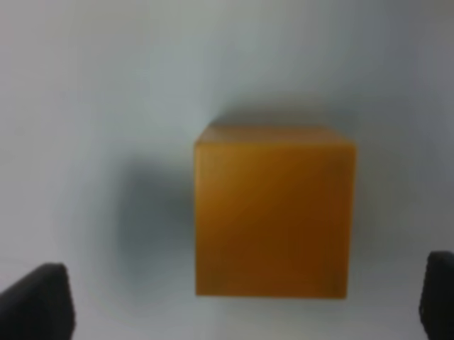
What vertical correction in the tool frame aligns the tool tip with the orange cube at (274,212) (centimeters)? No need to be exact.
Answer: Move 2 centimeters up.
